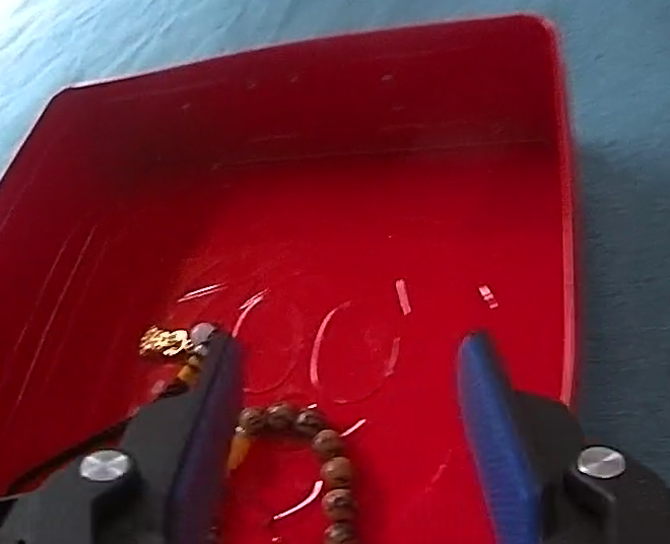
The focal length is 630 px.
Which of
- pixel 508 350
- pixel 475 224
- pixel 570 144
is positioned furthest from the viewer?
pixel 475 224

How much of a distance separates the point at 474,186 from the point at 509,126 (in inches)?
1.15

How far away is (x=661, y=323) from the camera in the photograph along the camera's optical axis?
0.194 meters

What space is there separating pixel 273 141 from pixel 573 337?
7.42 inches

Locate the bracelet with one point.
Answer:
[340,504]

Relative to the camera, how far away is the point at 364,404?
221mm

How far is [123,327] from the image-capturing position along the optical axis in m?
0.280

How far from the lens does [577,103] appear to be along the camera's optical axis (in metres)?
0.256

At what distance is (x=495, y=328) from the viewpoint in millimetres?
218

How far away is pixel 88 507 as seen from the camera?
0.233ft

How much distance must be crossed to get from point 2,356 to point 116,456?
228 mm

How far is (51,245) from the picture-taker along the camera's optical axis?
0.974ft

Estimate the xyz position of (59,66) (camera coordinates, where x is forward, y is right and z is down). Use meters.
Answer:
(0.462, -0.231, -0.164)

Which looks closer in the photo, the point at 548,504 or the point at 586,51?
the point at 548,504

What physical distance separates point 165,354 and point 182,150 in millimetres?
108

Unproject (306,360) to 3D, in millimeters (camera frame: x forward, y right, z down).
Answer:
(239, -11, 34)

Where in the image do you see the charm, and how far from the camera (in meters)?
(168, 342), 0.259 meters

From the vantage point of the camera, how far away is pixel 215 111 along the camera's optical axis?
28.1 centimetres

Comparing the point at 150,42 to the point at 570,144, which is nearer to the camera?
the point at 570,144
